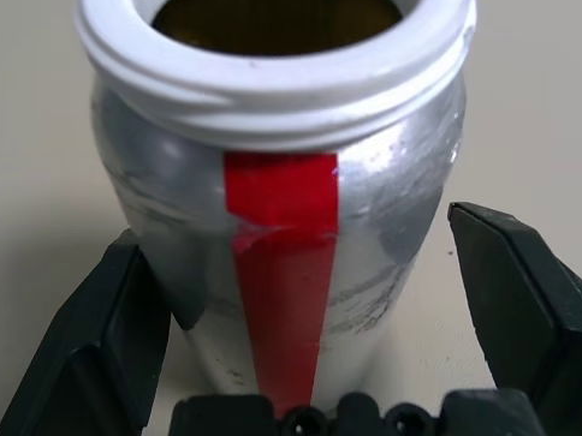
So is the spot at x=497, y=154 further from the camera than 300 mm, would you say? no
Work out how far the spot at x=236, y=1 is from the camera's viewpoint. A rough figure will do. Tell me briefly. Depth: 77 mm.
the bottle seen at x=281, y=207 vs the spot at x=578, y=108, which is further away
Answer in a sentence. It would be the spot at x=578, y=108.
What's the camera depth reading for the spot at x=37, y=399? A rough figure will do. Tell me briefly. Roughly 68 mm from the viewpoint.
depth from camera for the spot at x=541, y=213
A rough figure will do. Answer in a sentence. The depth is 172 mm.
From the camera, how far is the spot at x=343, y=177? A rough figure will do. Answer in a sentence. The depth is 62 mm.
